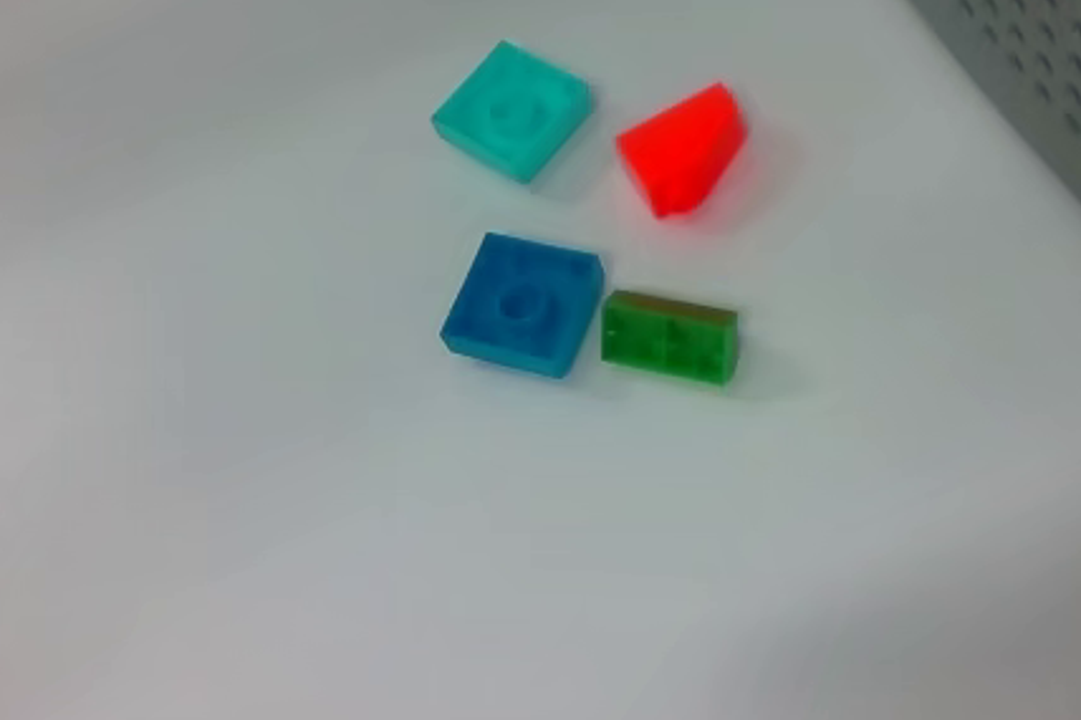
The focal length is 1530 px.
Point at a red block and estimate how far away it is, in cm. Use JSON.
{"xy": [678, 152], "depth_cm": 38.5}
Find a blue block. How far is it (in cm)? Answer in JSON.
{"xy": [526, 299], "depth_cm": 37.8}
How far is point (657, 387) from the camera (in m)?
0.366
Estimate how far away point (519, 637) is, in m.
0.341
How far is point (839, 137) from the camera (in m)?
0.393
